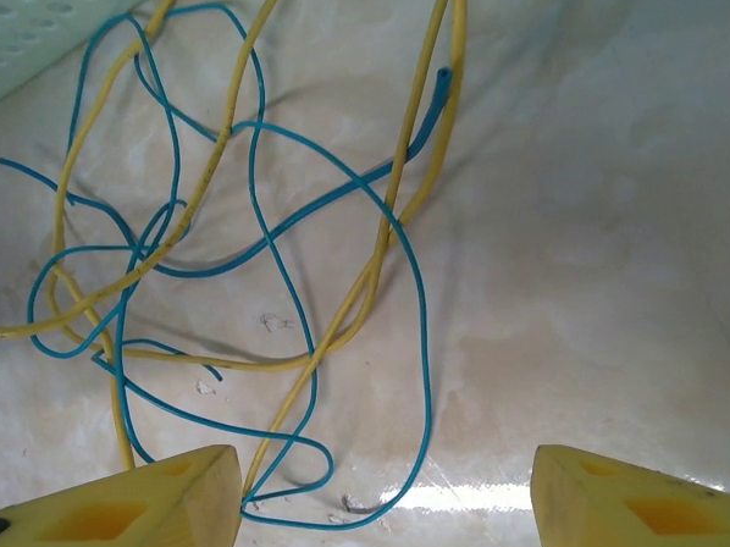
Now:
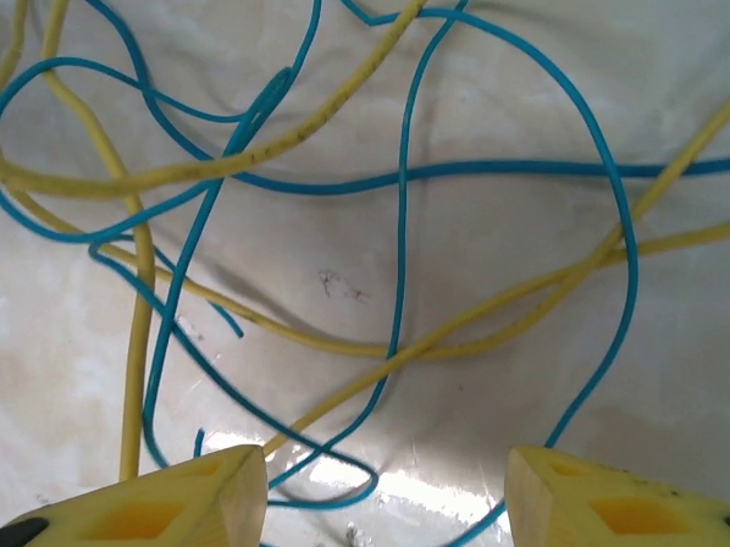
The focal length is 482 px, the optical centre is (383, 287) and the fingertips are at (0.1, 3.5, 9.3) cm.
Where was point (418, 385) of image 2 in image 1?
[341, 372]
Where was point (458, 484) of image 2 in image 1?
[396, 437]
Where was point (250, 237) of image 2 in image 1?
[216, 312]
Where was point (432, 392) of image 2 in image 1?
[351, 373]
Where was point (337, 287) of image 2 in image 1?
[273, 323]
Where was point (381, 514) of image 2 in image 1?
[357, 477]
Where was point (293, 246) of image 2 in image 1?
[240, 307]
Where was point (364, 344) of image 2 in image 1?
[302, 356]
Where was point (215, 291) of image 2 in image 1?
[205, 356]
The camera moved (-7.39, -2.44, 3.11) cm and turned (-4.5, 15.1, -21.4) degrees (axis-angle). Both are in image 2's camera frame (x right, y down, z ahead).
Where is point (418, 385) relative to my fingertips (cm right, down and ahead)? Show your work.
In image 1: (341, 372)
Lens distortion: small
Without the rotation = (341, 372) rotated by (4.5, -15.1, 21.4) degrees = (187, 292)
Parallax in x = 187 - 418 = -231 px
Pixels from centre = 187 - 383 = -196 px
Depth = (focal length · move right - pixels from centre · move ahead) / parallax = (482 · (-7.39) - (-196) · 3.11) / (-231) = (-3561.98 - (-609.56)) / (-231) = -2952.42 / (-231) = 12.8 cm
Right of the camera = (x - centre x) · depth / focal length = (418 - 383) · 12.8 / 482 = 0.9 cm
Down from the camera = (y - centre y) · depth / focal length = (385 - 287) · 12.8 / 482 = 2.6 cm
From the fingertips = (right, down, depth) - fingertips = (0.9, 2.6, 12.8) - (0.1, 3.5, 9.3) = (0.8, -0.9, 3.5) cm
Is that point where the fingertips would close? no
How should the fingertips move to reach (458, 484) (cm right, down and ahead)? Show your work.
In image 1: (396, 437)
Lens distortion: small
Without the rotation = (396, 437) rotated by (4.5, -15.1, 21.4) degrees = (220, 373)
Parallax in x = 220 - 458 = -238 px
Pixels from centre = 220 - 383 = -163 px
Depth = (focal length · move right - pixels from centre · move ahead) / parallax = (482 · (-7.39) - (-163) · 3.11) / (-238) = (-3561.98 - (-506.93)) / (-238) = -3055.05 / (-238) = 12.8 cm
Right of the camera = (x - centre x) · depth / focal length = (458 - 383) · 12.8 / 482 = 2.0 cm
Down from the camera = (y - centre y) · depth / focal length = (484 - 287) · 12.8 / 482 = 5.2 cm
From the fingertips = (right, down, depth) - fingertips = (2.0, 5.2, 12.8) - (0.1, 3.5, 9.3) = (1.9, 1.7, 3.5) cm
Is that point where the fingertips would close? no
